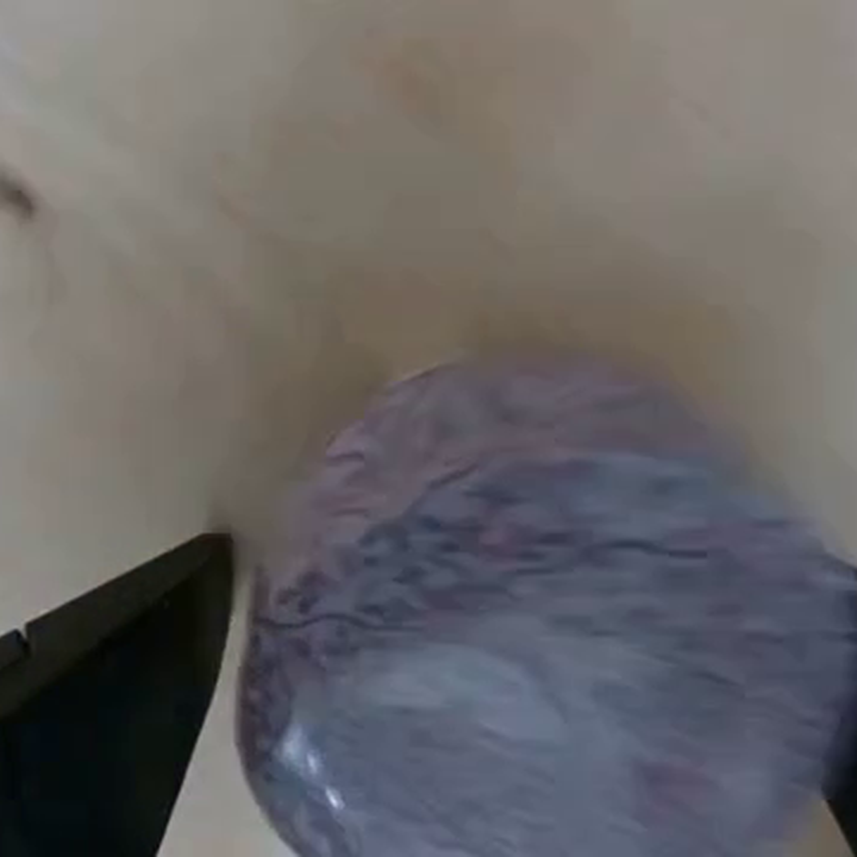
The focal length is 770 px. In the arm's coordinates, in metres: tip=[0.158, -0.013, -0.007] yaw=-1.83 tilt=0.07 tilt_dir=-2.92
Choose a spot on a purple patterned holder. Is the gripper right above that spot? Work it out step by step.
Purple patterned holder: pixel (558, 627)
Where the gripper would land: (485, 564)
Offset right in the picture ≈ 0.003 m
Offset up in the picture ≈ 0.013 m (measured in the arm's xy plane; from this camera angle, the point appears below the landing spot)
Picture right, in the arm's axes = (cos(yaw), sin(yaw)) = (cos(-1.83), sin(-1.83)) = (-0.256, -0.967)
Picture up, in the arm's axes = (-sin(yaw), cos(yaw)) = (0.967, -0.256)
Move = offset right * picture right + offset up * picture up = 0.003 * (-0.256, -0.967) + 0.013 * (0.967, -0.256) = (0.012, -0.006) m
Goal = tip + move = (0.158, -0.013) + (0.012, -0.006) = (0.170, -0.019) m
Distance to move = sqrt(0.012^2 + (-0.006)^2) = 0.013 m
Lined up (within 0.02 m)? 0.013 < 0.02, so yes
